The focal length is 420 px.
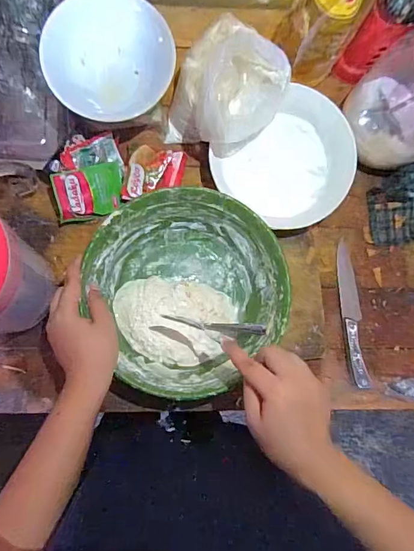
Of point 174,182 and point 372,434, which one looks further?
point 372,434

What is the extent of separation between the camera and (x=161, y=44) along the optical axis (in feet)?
1.685

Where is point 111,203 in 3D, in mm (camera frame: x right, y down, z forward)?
(-132, -97, 565)

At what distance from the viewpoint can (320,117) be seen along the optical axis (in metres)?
0.570

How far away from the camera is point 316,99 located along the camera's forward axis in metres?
0.563

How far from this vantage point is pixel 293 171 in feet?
1.980

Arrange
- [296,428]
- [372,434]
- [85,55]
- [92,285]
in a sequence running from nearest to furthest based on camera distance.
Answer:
[296,428] < [92,285] < [85,55] < [372,434]

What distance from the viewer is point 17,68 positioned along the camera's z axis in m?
0.540

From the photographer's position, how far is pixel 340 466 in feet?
1.221

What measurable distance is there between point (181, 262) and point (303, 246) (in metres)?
0.173

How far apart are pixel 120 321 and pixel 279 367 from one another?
222mm

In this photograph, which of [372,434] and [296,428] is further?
[372,434]

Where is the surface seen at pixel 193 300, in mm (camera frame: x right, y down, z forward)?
(-19, 35, 537)

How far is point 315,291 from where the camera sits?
0.581m

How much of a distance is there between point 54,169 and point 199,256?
0.221 metres

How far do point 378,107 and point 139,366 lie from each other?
48.2 cm

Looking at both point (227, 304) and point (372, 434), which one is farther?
point (372, 434)

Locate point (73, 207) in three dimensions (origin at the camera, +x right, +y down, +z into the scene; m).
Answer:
(-0.177, -0.087, 0.541)

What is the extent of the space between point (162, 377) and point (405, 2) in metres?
0.517

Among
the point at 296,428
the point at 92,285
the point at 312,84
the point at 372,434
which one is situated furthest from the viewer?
the point at 372,434

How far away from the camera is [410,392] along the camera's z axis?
0.605m

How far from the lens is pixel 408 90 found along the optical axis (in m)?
0.596

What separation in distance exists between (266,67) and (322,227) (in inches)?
8.78
